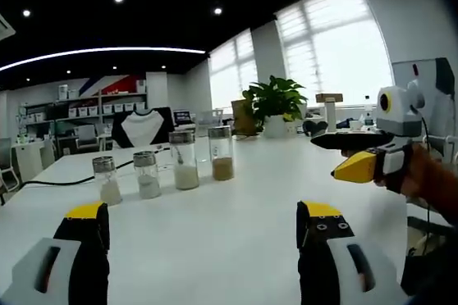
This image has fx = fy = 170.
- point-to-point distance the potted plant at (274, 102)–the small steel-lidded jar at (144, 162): 0.827 m
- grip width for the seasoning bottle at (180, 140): 0.046 m
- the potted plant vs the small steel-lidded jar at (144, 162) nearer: the small steel-lidded jar
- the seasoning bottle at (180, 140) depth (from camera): 0.338 m
